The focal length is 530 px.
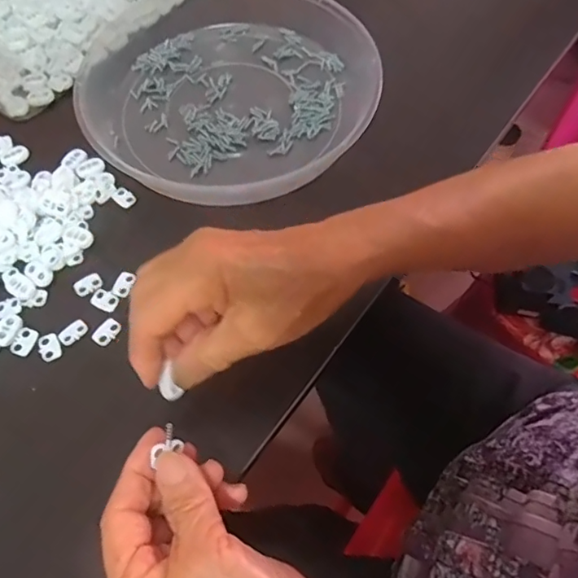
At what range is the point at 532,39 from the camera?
2.790 ft

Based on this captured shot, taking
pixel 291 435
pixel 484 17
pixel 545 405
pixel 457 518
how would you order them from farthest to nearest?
pixel 291 435 → pixel 484 17 → pixel 545 405 → pixel 457 518

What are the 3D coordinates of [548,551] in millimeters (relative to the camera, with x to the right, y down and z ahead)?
(142, 145, 296)

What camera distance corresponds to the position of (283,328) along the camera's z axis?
257mm

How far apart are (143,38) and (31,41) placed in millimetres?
102

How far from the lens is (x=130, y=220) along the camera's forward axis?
1.292 feet

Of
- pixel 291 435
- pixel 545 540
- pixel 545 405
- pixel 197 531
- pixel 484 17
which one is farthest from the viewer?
pixel 291 435

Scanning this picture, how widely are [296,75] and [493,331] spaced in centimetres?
42.9

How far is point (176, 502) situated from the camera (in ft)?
0.791

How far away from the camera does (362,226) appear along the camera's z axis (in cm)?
27.0

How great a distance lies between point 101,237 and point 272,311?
193 millimetres

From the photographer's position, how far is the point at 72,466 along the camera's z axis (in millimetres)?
407

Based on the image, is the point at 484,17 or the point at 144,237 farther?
the point at 484,17

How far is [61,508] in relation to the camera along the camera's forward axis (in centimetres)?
38.9

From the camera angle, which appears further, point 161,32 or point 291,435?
point 291,435

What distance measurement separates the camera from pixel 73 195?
1.283 feet

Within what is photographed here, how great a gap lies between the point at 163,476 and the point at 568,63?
167.5 centimetres

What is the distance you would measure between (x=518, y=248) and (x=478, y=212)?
1.74 inches

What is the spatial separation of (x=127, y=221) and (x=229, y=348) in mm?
180

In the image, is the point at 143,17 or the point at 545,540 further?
the point at 143,17

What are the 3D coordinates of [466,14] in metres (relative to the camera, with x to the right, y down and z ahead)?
(0.281, -0.435, 0.859)

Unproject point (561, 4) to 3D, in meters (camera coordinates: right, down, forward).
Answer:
(0.384, -0.402, 0.773)

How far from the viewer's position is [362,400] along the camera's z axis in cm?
59.0
